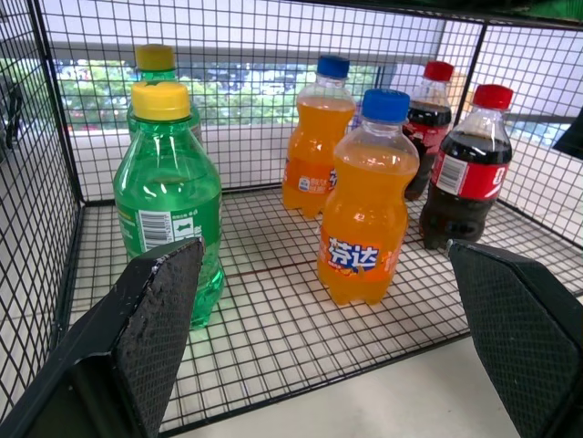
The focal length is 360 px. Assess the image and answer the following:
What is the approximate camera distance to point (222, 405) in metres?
0.206

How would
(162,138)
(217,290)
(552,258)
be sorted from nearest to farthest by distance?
(162,138), (217,290), (552,258)

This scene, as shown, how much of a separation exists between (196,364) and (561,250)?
38.1 centimetres

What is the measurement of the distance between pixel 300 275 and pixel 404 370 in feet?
0.368

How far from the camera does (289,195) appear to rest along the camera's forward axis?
0.379 m

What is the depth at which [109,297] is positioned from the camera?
0.066 meters

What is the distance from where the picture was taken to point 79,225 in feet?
1.106

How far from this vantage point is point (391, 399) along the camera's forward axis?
0.716ft

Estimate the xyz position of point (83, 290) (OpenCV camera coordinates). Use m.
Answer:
(-0.158, 0.052, 0.271)

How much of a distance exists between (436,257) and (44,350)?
12.76 inches

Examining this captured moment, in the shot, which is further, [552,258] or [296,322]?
[552,258]

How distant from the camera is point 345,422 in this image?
20.3cm

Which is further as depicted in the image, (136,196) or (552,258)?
(552,258)

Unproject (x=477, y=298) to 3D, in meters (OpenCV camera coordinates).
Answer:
(0.046, 0.019, 0.089)

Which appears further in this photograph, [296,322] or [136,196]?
[296,322]

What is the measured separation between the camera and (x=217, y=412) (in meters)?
0.202

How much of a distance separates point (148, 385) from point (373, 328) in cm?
22.3

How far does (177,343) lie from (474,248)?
0.249 feet

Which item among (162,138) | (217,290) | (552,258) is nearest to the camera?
(162,138)

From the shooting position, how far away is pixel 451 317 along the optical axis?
0.282m

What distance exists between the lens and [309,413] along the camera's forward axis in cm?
20.6

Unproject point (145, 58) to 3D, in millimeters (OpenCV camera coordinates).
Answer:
(-109, -122, 265)

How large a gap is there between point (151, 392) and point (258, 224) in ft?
0.986
